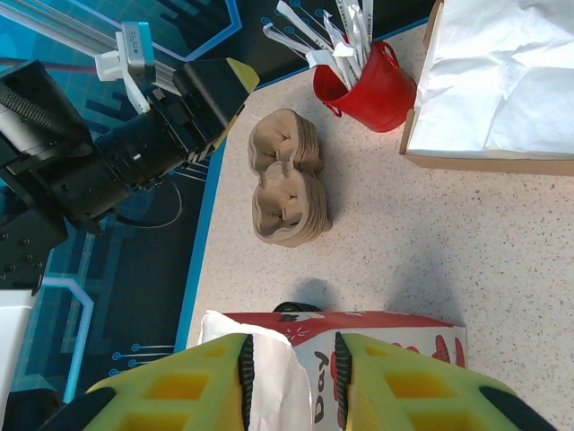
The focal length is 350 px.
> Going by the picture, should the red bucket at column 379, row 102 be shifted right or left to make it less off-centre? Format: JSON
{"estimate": "left"}
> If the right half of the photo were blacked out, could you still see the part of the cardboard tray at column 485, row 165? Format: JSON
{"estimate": "no"}
